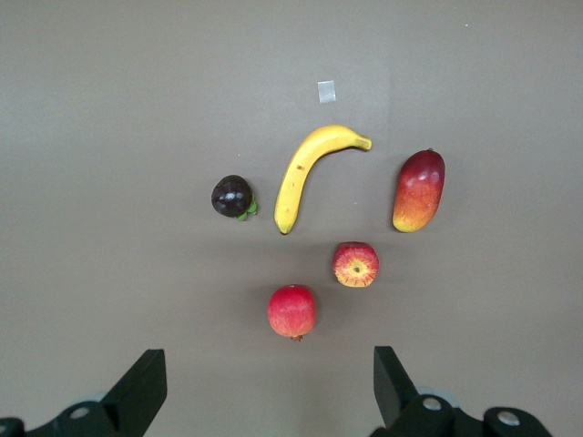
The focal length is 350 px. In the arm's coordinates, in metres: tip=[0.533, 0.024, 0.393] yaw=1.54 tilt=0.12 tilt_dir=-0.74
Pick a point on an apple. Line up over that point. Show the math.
Apple: pixel (356, 265)
Spot straight below the gripper: (308, 215)
Gap right in the image ≈ 0.070 m
Gap up in the image ≈ -0.062 m
Image right, in the arm's axes = (cos(yaw), sin(yaw)) = (cos(1.54), sin(1.54)) = (0.031, 1.000)
Image up, in the arm's axes = (-sin(yaw), cos(yaw)) = (-1.000, 0.031)
Move = gap right × image right + gap up × image up = 0.070 × (0.031, 1.000) + (-0.062) × (-1.000, 0.031) = (0.064, 0.068) m
Target = tip + move = (0.533, 0.024) + (0.064, 0.068) = (0.597, 0.092) m
Length of the move = √(0.064² + 0.068²) = 0.093 m
Already lined up (within 0.02 m)? 0.093 ≥ 0.02, so no
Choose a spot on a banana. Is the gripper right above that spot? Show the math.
Banana: pixel (305, 173)
Spot straight below the gripper: (308, 215)
Gap right in the image ≈ -0.002 m
Gap up in the image ≈ 0.068 m
Image right, in the arm's axes = (cos(yaw), sin(yaw)) = (cos(1.54), sin(1.54)) = (0.031, 1.000)
Image up, in the arm's axes = (-sin(yaw), cos(yaw)) = (-1.000, 0.031)
Move = gap right × image right + gap up × image up = -0.002 × (0.031, 1.000) + 0.068 × (-1.000, 0.031) = (-0.068, 0.000) m
Target = tip + move = (0.533, 0.024) + (-0.068, 0.000) = (0.465, 0.024) m
Length of the move = √((-0.068)² + 0.000²) = 0.068 m
Lined up (within 0.02 m)? 0.068 ≥ 0.02, so no
